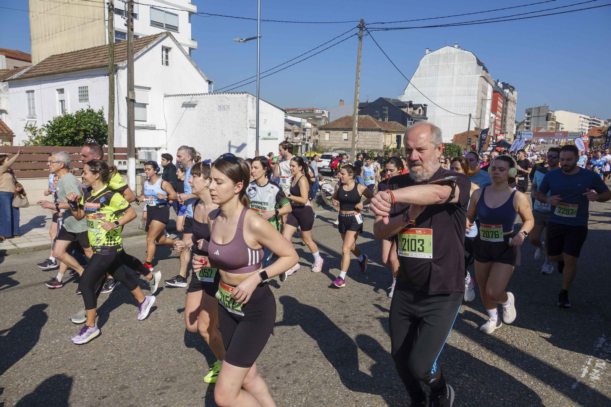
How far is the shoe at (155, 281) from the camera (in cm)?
452.0
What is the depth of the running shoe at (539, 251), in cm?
580.0
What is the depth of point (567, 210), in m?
4.189
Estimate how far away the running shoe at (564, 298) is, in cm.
454.1
